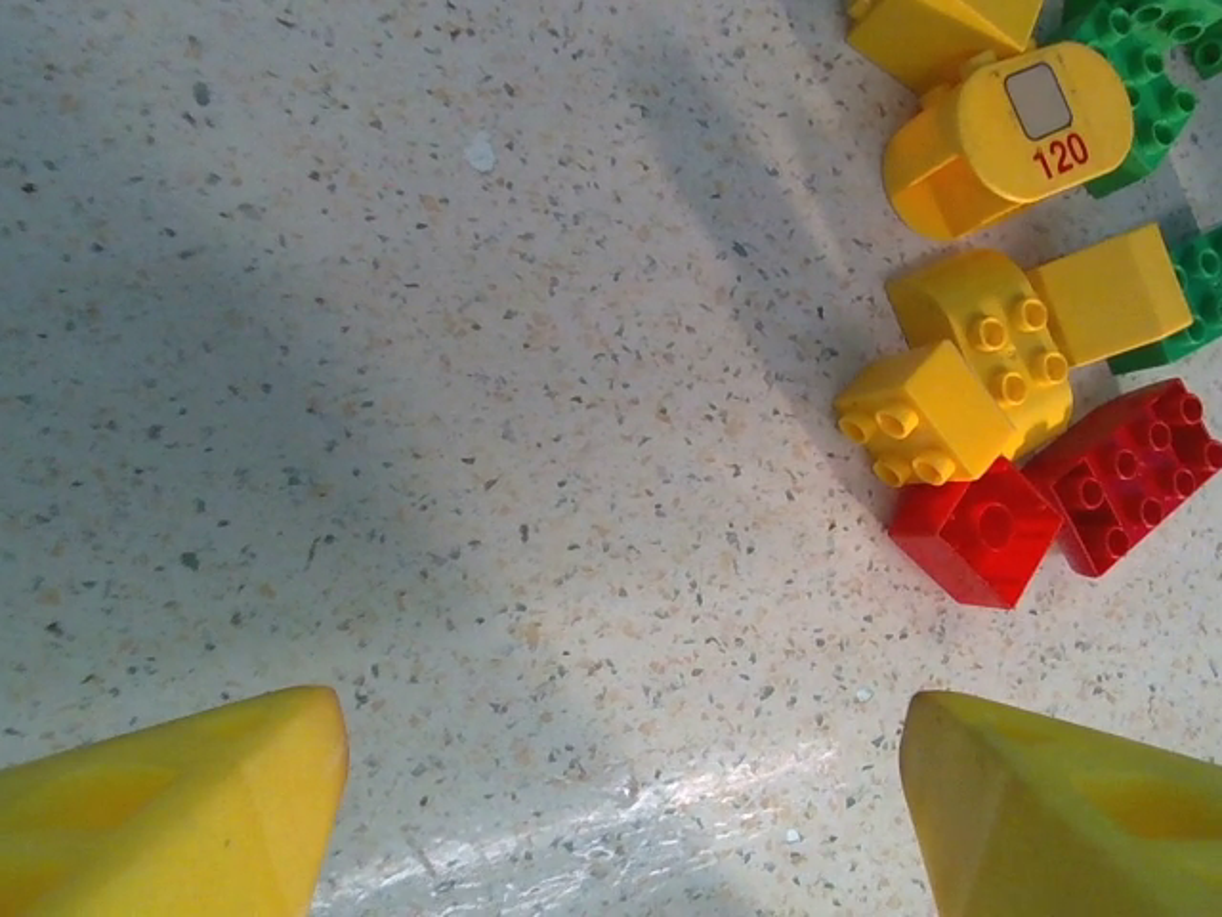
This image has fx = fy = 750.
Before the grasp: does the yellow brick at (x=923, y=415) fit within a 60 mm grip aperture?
yes

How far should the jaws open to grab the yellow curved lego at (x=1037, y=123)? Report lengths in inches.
That'd be about 1.5 in.

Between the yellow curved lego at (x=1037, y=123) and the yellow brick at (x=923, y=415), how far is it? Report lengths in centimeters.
Around 9.0 cm, point to point.

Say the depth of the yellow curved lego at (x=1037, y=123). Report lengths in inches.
Roughly 7.8 in.

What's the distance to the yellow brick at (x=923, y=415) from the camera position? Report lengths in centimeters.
Close to 18.1 cm.

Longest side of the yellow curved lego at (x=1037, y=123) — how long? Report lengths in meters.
0.070 m end to end.

